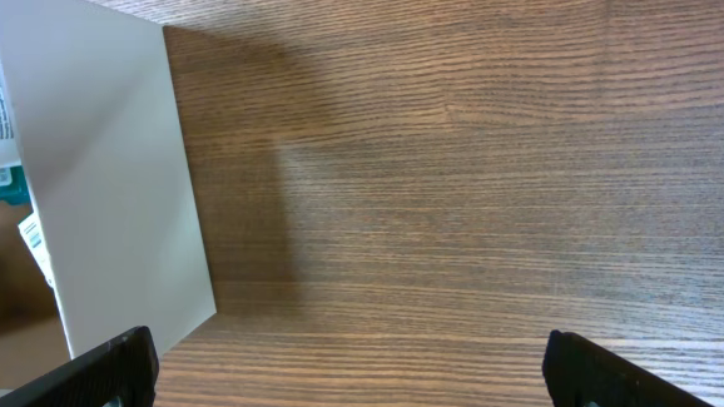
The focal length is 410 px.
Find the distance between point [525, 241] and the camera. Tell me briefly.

Point [525, 241] sits about 0.220 m away.

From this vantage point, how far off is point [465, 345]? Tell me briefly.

0.239 m from the camera.

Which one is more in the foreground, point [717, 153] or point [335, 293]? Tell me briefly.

That's point [717, 153].

